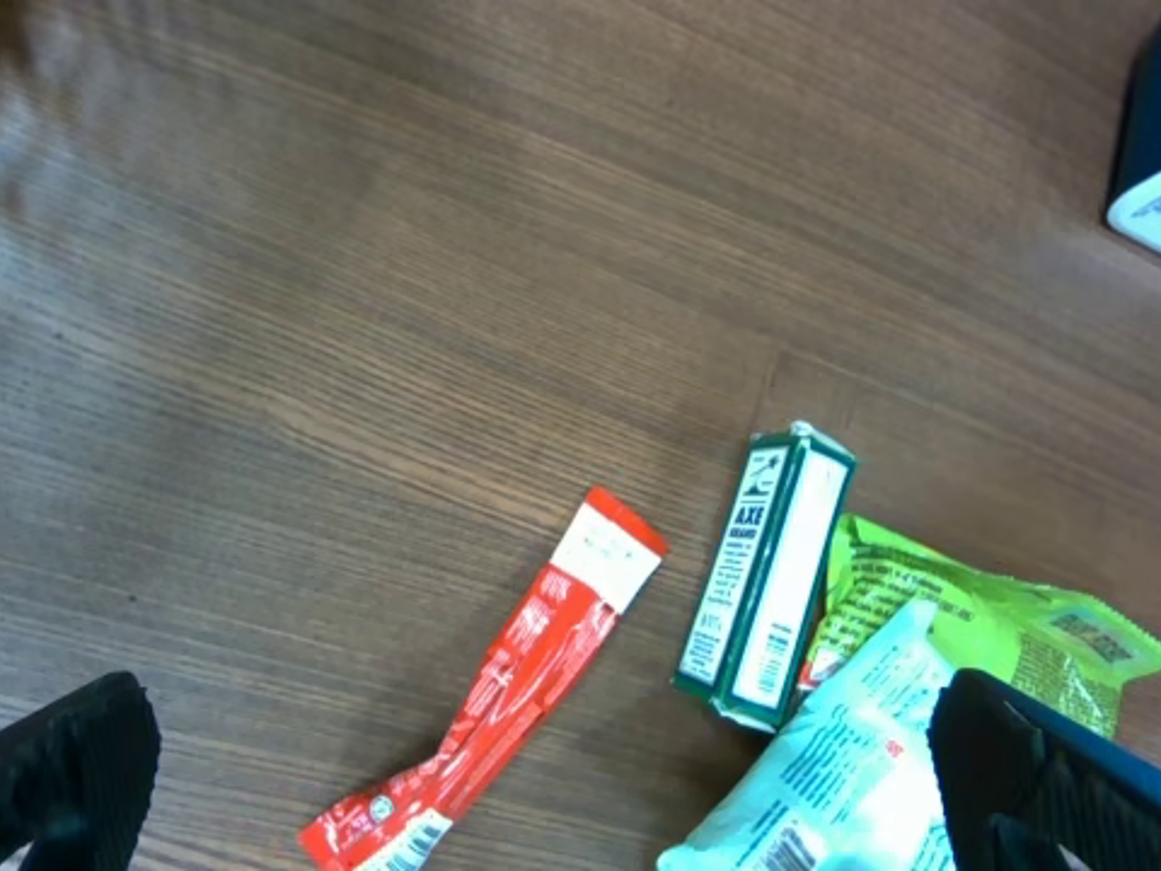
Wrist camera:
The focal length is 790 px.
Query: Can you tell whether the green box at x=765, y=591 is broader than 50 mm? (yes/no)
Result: No.
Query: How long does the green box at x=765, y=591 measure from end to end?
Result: Around 98 mm.
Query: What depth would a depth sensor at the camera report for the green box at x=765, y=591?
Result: Around 252 mm.
